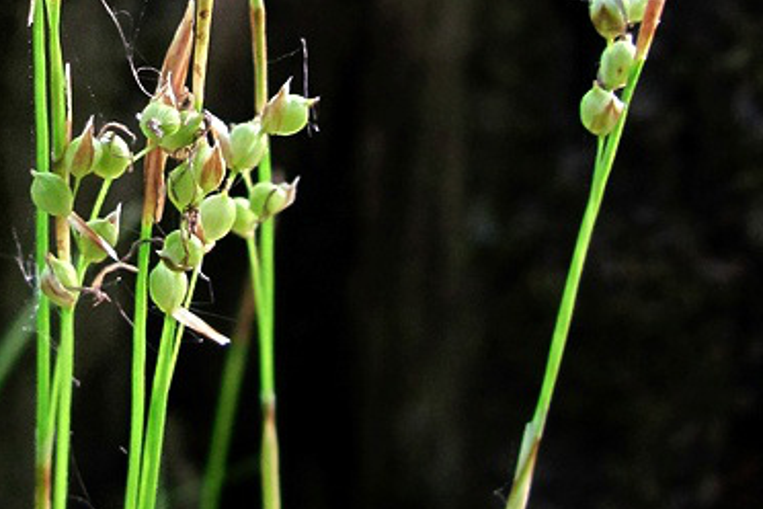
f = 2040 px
Operator: Can u tell how long the cluster of green seed at [189, 191] is
In mm, please. Return JSON.
Robot: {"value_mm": 19}
Operator: Give me the range from the camera to the cluster of green seed at [189, 191]. In mm, please. Return JSON.
Robot: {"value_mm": 124}
